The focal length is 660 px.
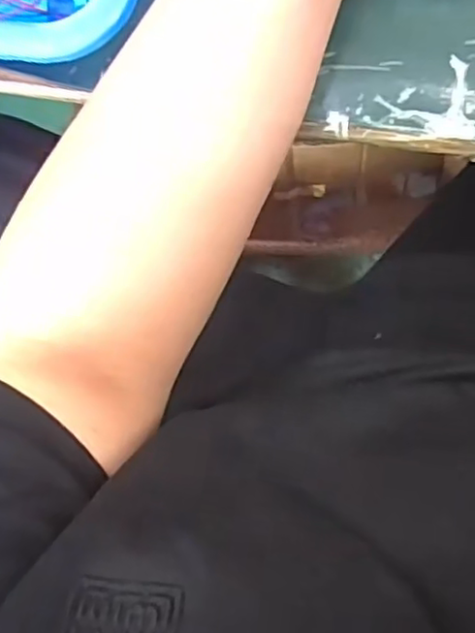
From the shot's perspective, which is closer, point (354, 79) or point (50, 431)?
point (50, 431)

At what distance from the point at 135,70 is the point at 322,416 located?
193 millimetres

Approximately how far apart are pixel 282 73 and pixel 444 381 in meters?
0.202

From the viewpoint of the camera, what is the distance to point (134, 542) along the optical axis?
25.0 cm

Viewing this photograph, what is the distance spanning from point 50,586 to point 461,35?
30.6 centimetres

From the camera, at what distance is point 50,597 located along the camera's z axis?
226 mm

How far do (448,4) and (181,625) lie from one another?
30.4 centimetres

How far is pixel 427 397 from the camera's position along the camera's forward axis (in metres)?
0.367

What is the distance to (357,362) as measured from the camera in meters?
0.400

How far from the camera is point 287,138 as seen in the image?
1.018 ft

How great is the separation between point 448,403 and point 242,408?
4.64 inches

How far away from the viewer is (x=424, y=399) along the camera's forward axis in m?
0.366

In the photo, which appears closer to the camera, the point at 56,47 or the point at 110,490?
the point at 110,490

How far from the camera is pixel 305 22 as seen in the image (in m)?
0.277

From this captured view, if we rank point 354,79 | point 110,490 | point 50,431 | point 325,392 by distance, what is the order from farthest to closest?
point 325,392
point 354,79
point 50,431
point 110,490

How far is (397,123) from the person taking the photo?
0.327 meters

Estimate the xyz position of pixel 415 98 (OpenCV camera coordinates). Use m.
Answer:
(0.090, -0.110, 0.325)

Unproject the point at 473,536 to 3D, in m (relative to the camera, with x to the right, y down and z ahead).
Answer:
(0.099, 0.092, 0.270)

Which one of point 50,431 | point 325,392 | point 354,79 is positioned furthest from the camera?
point 325,392

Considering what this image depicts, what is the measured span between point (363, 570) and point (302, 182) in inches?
15.75

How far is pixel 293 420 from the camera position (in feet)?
1.114

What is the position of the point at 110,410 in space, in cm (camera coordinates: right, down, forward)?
(-5.8, 4.4, 30.8)
